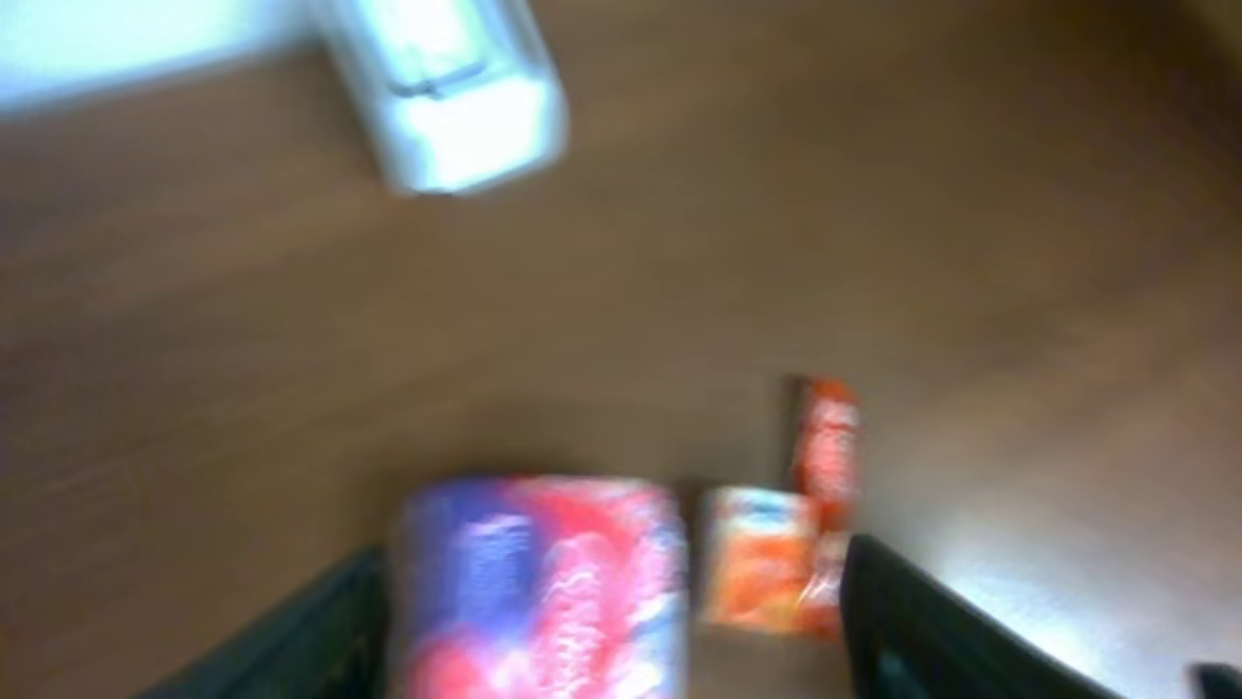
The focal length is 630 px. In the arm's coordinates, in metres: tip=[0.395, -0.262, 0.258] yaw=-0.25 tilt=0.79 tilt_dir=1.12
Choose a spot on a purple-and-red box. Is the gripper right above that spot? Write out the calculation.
Purple-and-red box: pixel (540, 581)
Spot straight below the gripper: (530, 559)
Offset right in the image ≈ 0.006 m
Offset up in the image ≈ -0.010 m
Image right, in the arm's axes = (cos(yaw), sin(yaw)) = (cos(-0.25), sin(-0.25)) = (0.969, -0.247)
Image up, in the arm's axes = (-sin(yaw), cos(yaw)) = (0.247, 0.969)
Move = offset right × image right + offset up × image up = 0.006 × (0.969, -0.247) + (-0.010) × (0.247, 0.969) = (0.003, -0.011) m
Goal = tip + move = (0.395, -0.262) + (0.003, -0.011) = (0.398, -0.273) m
Length of the move = √(0.003² + (-0.011)²) = 0.011 m
Lined up (within 0.02 m)? 0.011 < 0.02, so yes
